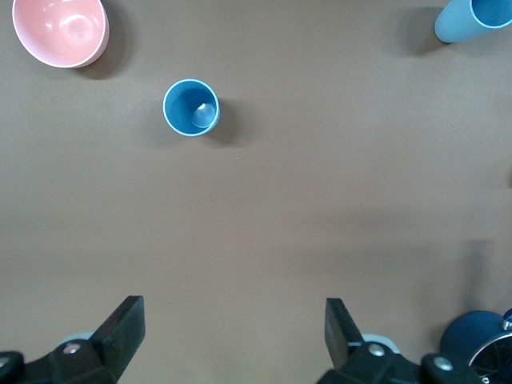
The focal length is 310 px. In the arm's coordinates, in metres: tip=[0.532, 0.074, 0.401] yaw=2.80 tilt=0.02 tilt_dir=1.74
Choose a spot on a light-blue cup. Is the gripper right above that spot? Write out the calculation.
Light-blue cup: at (190, 103)
Going straight down, the gripper lands at: (247, 196)
Gap right in the picture ≈ -0.092 m
Gap up in the picture ≈ 0.161 m
Picture right, in the arm's axes = (cos(yaw), sin(yaw)) = (cos(2.80), sin(2.80)) = (-0.942, 0.335)
Picture up, in the arm's axes = (-sin(yaw), cos(yaw)) = (-0.335, -0.942)
Move = gap right · picture right + gap up · picture up = -0.092 · (-0.942, 0.335) + 0.161 · (-0.335, -0.942) = (0.033, -0.182) m
New position = tip + move = (0.532, 0.074) + (0.033, -0.182) = (0.565, -0.108) m
Distance to move = √(0.033² + (-0.182)²) = 0.185 m
Lined up (within 0.02 m)? 0.185 ≥ 0.02, so no
